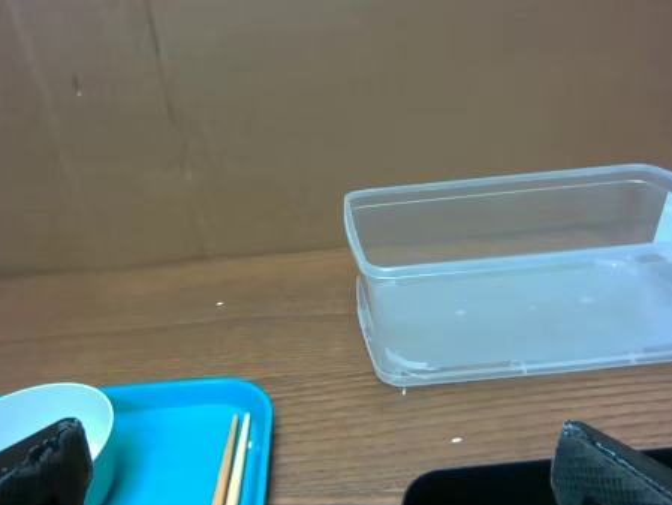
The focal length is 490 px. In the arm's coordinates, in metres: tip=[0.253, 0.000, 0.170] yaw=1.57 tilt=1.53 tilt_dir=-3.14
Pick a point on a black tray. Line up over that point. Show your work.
Black tray: at (467, 502)
Going straight down, the gripper lands: below the picture
Gap right in the picture ≈ 0.064 m
Gap up in the picture ≈ 0.106 m
Picture right, in the arm's axes = (cos(yaw), sin(yaw)) = (cos(1.57), sin(1.57)) = (0.001, 1.000)
Picture up, in the arm's axes = (-sin(yaw), cos(yaw)) = (-1.000, 0.001)
Move = gap right · picture right + gap up · picture up = 0.064 · (0.001, 1.000) + 0.106 · (-1.000, 0.001) = (-0.106, 0.064) m
New position = tip + move = (0.253, 0.000) + (-0.106, 0.064) = (0.147, 0.064) m
Distance to move = √((-0.106)² + 0.064²) = 0.124 m
Already lined up (within 0.02 m)? 0.124 ≥ 0.02, so no
